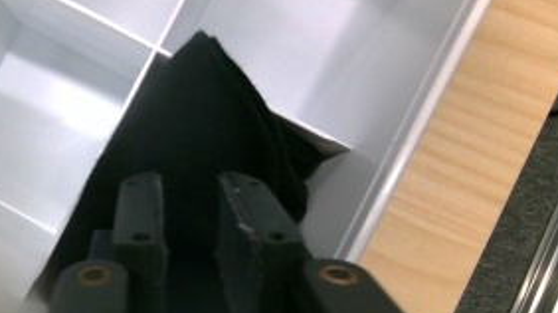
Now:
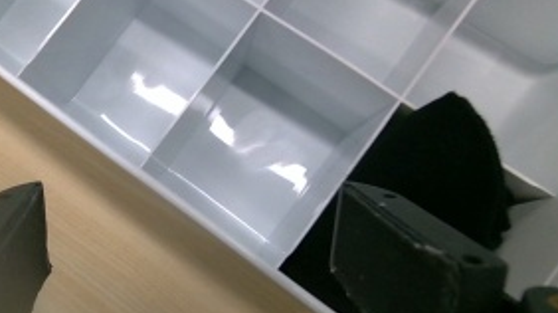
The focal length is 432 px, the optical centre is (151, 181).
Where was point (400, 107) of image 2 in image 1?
[157, 58]
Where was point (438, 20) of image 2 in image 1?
out of view
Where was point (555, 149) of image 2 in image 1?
[362, 84]
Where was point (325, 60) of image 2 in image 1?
[64, 8]
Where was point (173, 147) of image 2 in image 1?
out of view
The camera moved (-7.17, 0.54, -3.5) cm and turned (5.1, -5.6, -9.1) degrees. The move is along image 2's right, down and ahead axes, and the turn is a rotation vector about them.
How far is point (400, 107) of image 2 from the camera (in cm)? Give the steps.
Match in image 1: (157, 58)
Lens distortion: small
Without the rotation = (157, 58) rotated by (-5.1, 5.6, 9.1) degrees = (215, 103)
Parallax in x = 215 - 400 = -185 px
Pixels from centre = 215 - 151 = 64 px
Depth = (focal length * move right - pixels from centre * move ahead) / parallax = (432 * (-7.17) - 64 * (-3.5)) / (-185) = (-3097.44 - (-224)) / (-185) = -2873.44 / (-185) = 15.5 cm
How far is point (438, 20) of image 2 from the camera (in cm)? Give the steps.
Match in image 1: out of view, so can't triangulate
Estimated depth ≈ 18.7 cm
